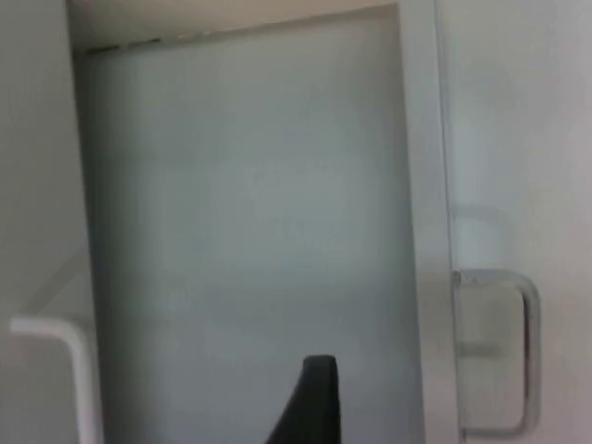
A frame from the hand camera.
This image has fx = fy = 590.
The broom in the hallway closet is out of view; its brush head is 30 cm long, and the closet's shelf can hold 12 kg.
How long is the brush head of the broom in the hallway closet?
The broom's brush head is 30 cm long.
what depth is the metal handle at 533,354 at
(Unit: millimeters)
Roughly 257 millimetres.
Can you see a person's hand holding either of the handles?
No, no hand is visible
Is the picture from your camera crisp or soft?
Soft and slightly blurry
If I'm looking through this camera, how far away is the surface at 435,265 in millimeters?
Roughly 212 millimetres.
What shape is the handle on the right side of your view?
A squared-off loop with rounded corners
